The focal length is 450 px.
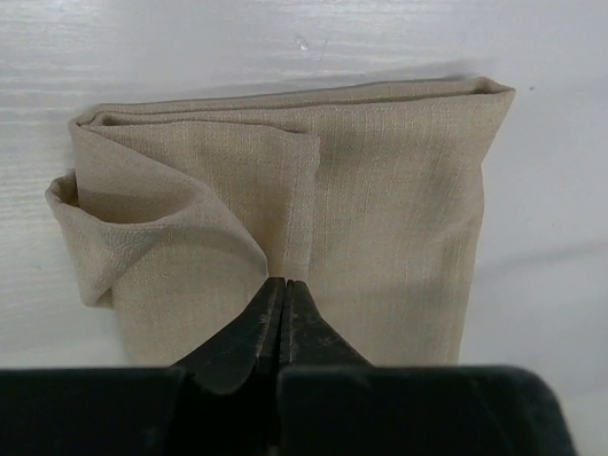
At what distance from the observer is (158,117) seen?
0.157 m

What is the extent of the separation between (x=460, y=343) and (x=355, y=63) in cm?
16.1

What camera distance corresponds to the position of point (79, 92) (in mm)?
151

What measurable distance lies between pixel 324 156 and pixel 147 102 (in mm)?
68

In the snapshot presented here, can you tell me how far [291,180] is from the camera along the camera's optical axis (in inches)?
6.74

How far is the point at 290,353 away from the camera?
8.4 centimetres

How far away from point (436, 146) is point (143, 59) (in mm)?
115

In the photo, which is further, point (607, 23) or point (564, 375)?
point (564, 375)

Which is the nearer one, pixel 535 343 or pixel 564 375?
pixel 535 343

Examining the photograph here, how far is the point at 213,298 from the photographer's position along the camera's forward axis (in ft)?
0.637

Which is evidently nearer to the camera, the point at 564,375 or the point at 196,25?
the point at 196,25

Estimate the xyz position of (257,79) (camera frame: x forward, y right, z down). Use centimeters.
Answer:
(16.6, -1.7, -5.5)

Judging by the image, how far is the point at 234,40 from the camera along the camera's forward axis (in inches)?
6.19

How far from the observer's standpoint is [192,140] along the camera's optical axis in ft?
0.526

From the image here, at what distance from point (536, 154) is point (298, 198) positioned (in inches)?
5.02

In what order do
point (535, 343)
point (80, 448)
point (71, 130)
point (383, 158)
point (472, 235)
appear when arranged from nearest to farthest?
point (80, 448), point (71, 130), point (383, 158), point (472, 235), point (535, 343)

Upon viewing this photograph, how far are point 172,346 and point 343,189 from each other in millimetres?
104

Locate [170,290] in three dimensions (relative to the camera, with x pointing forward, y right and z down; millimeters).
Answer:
(185, -55, 26)

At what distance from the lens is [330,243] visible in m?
0.202

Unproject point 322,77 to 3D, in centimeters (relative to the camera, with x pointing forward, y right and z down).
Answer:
(17.2, 0.7, -5.8)

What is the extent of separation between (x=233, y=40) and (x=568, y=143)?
0.172m

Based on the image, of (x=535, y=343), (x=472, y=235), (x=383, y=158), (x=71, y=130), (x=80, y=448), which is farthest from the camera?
(x=535, y=343)

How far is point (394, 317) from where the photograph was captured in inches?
9.10
